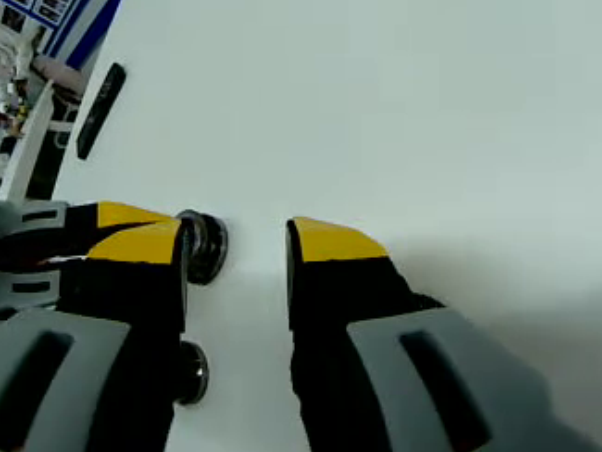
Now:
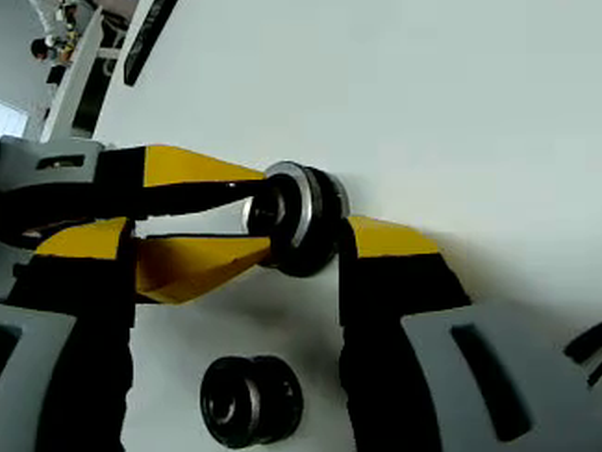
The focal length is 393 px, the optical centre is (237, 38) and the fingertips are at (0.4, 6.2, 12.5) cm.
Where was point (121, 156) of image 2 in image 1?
[81, 210]
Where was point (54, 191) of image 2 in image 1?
[38, 235]
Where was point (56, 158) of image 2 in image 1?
[36, 213]
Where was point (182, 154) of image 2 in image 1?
[122, 207]
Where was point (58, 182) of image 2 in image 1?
[40, 228]
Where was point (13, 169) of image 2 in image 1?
[6, 221]
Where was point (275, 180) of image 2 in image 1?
[184, 219]
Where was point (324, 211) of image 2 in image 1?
[214, 238]
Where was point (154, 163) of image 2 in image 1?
[104, 214]
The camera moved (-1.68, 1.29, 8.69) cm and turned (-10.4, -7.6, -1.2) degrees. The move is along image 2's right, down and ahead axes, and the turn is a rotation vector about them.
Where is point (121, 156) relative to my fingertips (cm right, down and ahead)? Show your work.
Same point in image 1: (81, 210)
Lens distortion: too large to triangulate
Estimated depth ≈ 15.5 cm
Right of the camera ≈ -4.9 cm
Down from the camera ≈ 5.0 cm
From the fingertips = (right, down, depth) - fingertips = (-4.9, 5.0, 15.5) - (0.4, 6.2, 12.5) = (-5.3, -1.2, 3.0) cm
Would the fingertips close on that exact spot? no
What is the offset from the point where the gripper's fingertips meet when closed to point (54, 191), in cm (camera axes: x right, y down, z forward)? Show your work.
Same point in image 1: (38, 235)
Lens distortion: too large to triangulate
Estimated depth ≈ 14.6 cm
Right of the camera ≈ -7.8 cm
Down from the camera ≈ 6.6 cm
From the fingertips = (right, down, depth) - fingertips = (-7.8, 6.6, 14.6) - (0.4, 6.2, 12.5) = (-8.2, 0.4, 2.1) cm
Would the fingertips close on that exact spot? no
